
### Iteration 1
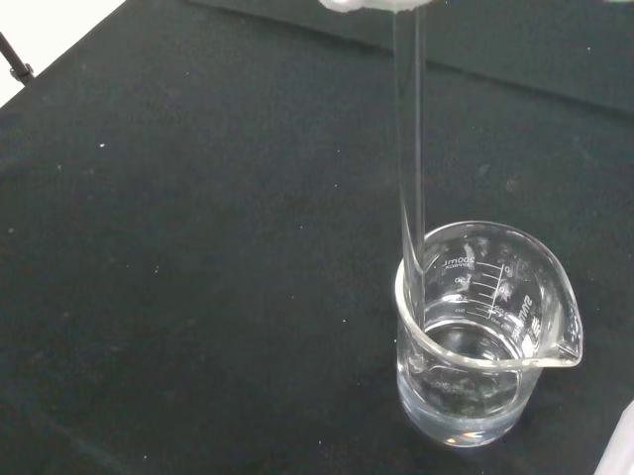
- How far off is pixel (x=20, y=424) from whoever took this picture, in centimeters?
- 32.9 cm.
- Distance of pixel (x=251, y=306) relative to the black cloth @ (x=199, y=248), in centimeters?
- 5.7 cm.
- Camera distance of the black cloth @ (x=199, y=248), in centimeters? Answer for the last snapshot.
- 38.9 cm.
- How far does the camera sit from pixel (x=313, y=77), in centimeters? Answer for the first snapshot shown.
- 47.9 cm.

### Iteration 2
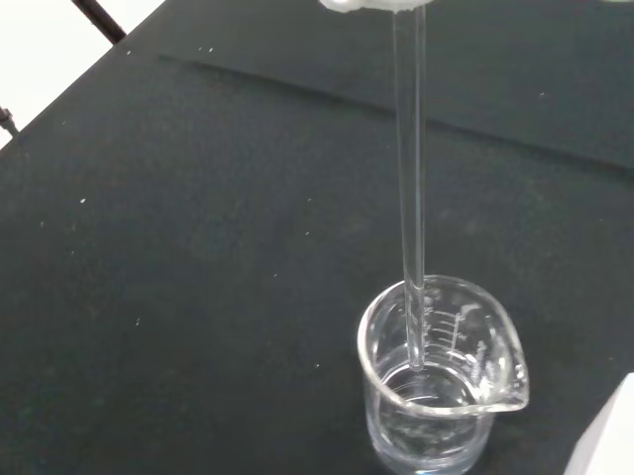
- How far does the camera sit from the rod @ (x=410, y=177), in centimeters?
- 46.3 cm.
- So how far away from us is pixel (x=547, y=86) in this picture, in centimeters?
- 51.1 cm.

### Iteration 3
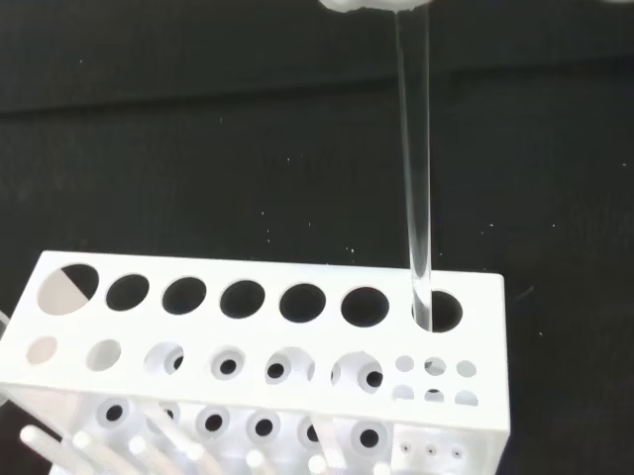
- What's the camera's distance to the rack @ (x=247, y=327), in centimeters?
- 27.5 cm.
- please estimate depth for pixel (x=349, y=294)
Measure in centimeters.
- 28.4 cm.

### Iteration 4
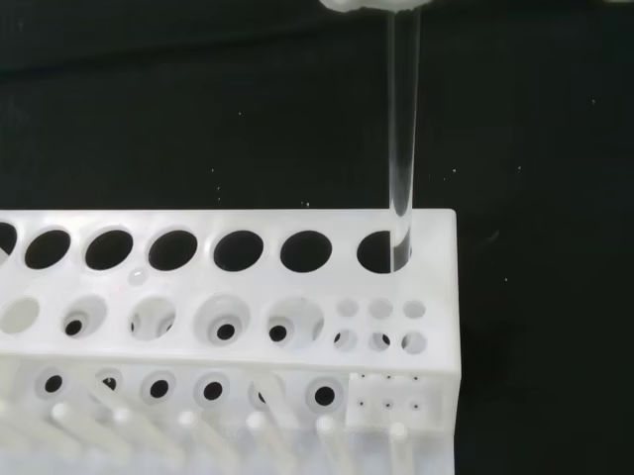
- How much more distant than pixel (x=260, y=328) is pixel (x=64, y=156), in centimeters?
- 19.1 cm.
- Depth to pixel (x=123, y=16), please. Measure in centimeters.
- 50.4 cm.
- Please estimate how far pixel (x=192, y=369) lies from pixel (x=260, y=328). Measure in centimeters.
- 10.4 cm.
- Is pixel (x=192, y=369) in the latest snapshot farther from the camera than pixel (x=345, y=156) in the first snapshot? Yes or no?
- No.
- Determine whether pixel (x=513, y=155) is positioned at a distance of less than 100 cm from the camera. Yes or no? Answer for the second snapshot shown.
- Yes.
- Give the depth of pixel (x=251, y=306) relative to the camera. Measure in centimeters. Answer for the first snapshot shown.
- 36.1 cm.
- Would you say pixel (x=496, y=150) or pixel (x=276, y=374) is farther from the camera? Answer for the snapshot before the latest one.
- Pixel (x=496, y=150).
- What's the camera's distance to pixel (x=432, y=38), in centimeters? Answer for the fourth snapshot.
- 44.3 cm.
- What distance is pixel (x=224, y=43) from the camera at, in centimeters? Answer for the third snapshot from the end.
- 58.5 cm.
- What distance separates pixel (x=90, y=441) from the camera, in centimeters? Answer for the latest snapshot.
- 28.0 cm.
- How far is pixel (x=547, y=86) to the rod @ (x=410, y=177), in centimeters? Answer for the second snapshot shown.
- 15.4 cm.
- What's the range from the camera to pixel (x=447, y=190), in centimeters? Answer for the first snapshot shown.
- 40.2 cm.
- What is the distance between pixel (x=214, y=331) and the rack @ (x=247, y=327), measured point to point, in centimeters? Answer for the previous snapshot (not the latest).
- 1.5 cm.
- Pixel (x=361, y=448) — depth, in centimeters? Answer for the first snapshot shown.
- 30.8 cm.
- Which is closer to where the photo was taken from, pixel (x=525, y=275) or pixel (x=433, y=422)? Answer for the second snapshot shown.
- Pixel (x=433, y=422).
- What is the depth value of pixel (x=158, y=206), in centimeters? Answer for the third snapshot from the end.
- 46.3 cm.
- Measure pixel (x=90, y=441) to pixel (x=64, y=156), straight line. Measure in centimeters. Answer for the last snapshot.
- 21.9 cm.
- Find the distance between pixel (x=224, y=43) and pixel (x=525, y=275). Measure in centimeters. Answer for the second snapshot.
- 36.2 cm.
